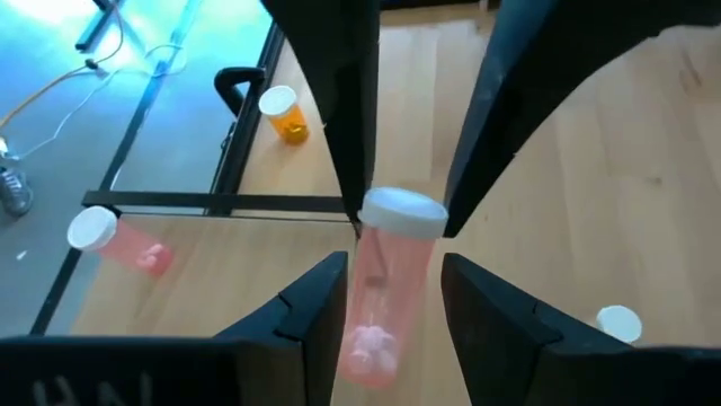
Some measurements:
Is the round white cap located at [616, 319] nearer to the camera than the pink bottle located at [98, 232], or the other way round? The pink bottle
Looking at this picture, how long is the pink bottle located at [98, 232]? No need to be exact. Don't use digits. Sixty-eight millimetres
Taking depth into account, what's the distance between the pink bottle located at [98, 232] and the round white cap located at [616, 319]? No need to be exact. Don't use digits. Three hundred sixty-one millimetres
